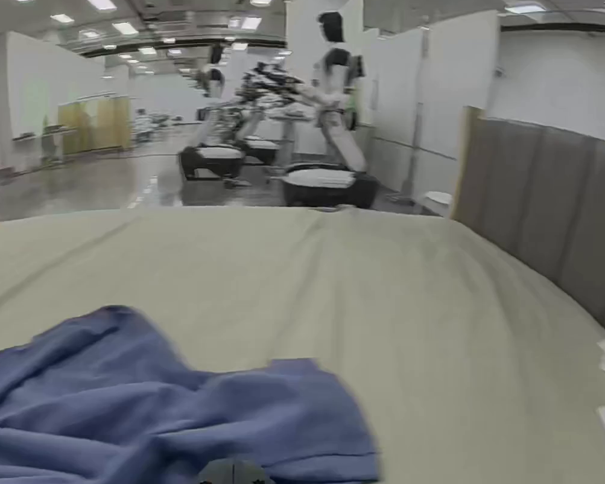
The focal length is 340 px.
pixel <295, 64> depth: 535.1 centimeters
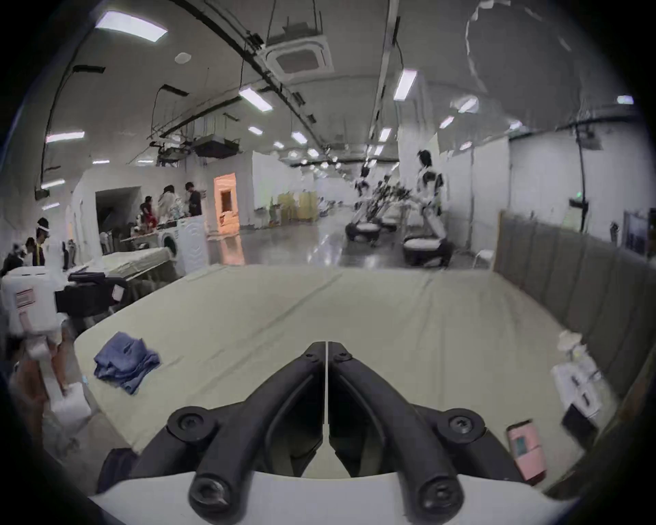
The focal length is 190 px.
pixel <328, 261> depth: 298.3 centimeters
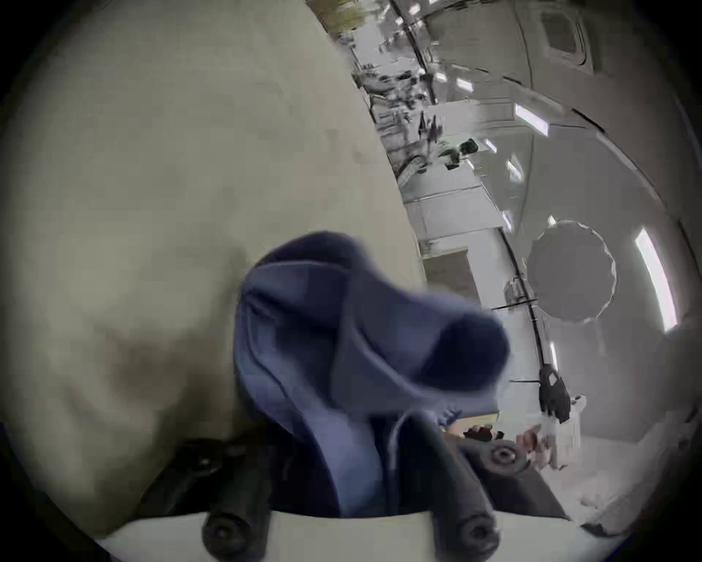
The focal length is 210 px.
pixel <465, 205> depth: 289.2 centimeters
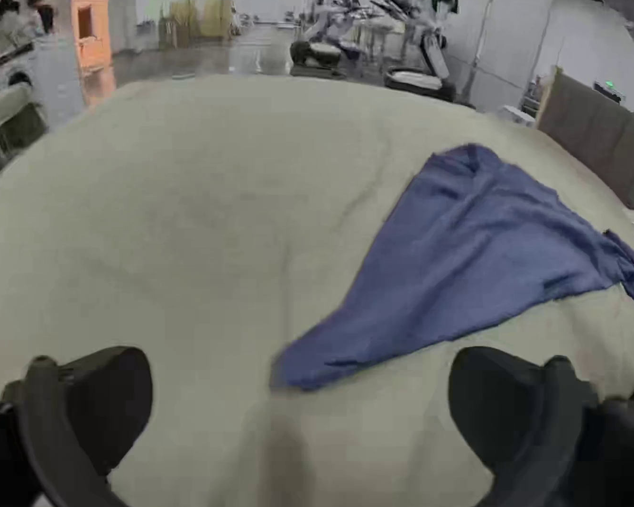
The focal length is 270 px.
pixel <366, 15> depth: 319.1 centimeters
